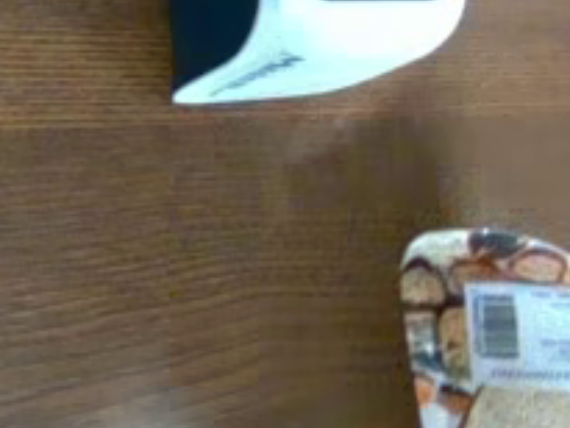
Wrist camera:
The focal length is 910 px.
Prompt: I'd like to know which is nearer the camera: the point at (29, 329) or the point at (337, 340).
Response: the point at (29, 329)

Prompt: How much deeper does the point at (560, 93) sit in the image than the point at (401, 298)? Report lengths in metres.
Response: 0.081 meters

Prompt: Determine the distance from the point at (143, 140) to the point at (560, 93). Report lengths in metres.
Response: 0.248 meters

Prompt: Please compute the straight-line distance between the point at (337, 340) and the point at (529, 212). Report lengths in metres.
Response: 0.137 meters

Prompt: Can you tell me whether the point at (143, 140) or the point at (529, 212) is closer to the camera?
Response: the point at (143, 140)

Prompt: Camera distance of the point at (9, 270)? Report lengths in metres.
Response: 0.270 meters

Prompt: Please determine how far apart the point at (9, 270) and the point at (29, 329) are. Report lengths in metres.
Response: 0.020 meters

